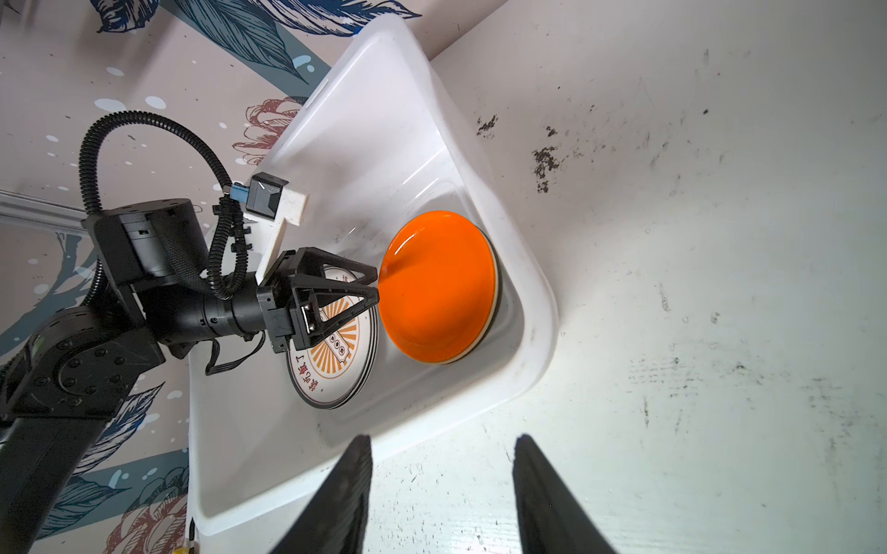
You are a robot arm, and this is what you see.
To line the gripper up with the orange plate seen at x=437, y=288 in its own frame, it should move 0.001 m to the left and 0.083 m down.
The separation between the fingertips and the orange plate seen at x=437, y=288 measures 0.253 m.
